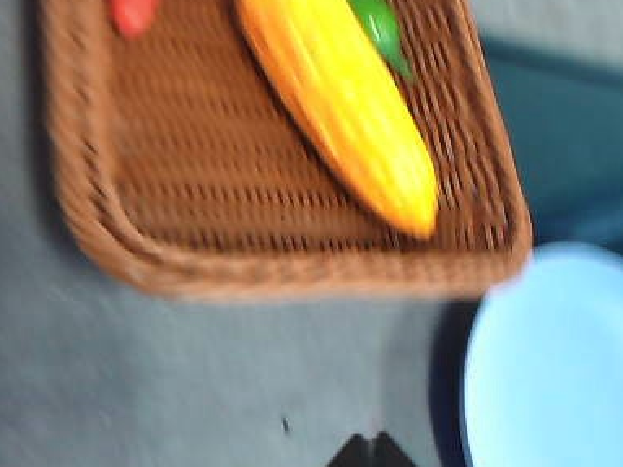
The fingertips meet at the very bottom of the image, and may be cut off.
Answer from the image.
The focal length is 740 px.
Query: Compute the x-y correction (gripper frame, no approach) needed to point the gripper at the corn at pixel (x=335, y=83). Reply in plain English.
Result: The sideways and vertical offset from the gripper's axis to the corn at pixel (x=335, y=83) is 0.6 in left and 1.5 in up.
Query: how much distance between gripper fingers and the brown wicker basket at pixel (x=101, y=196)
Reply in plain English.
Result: The gap from the gripper tips to the brown wicker basket at pixel (x=101, y=196) is around 5.7 in.
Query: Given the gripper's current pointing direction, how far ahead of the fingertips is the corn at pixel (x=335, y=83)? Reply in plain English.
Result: The gripper's remaining advance to be level with the corn at pixel (x=335, y=83) is 8.7 in.
